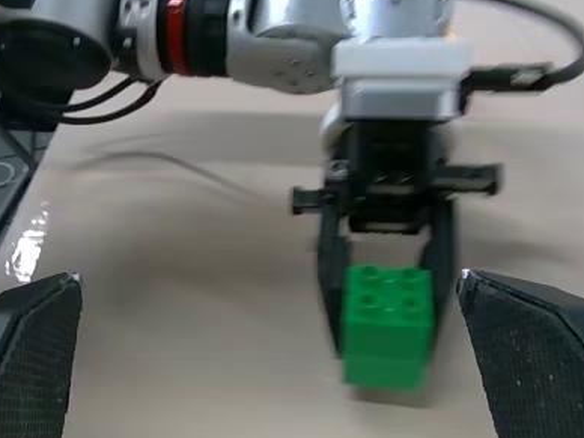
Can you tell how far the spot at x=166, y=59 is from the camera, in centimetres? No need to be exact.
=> 32cm
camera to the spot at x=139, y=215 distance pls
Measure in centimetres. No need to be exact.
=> 35cm
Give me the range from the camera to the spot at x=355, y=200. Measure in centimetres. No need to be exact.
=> 28cm
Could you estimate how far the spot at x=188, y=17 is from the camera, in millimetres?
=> 309mm
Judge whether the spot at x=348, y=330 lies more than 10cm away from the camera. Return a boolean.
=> true
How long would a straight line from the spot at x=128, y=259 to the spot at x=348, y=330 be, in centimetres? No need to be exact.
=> 15cm
